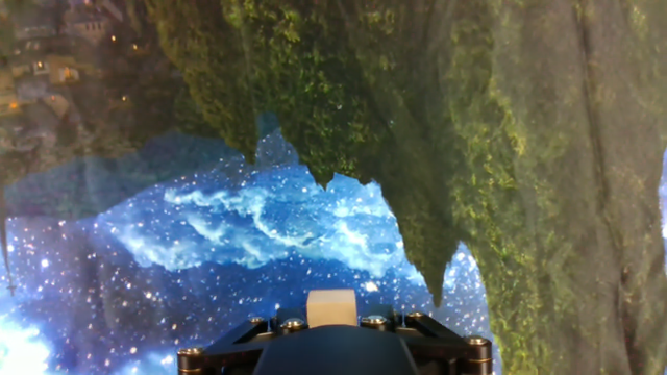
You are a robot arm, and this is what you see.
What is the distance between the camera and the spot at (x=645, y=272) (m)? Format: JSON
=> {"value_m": 0.31}
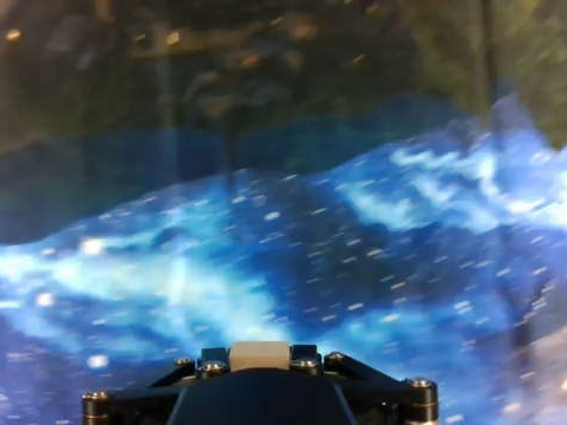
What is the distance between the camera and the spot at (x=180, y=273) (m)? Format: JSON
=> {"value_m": 0.34}
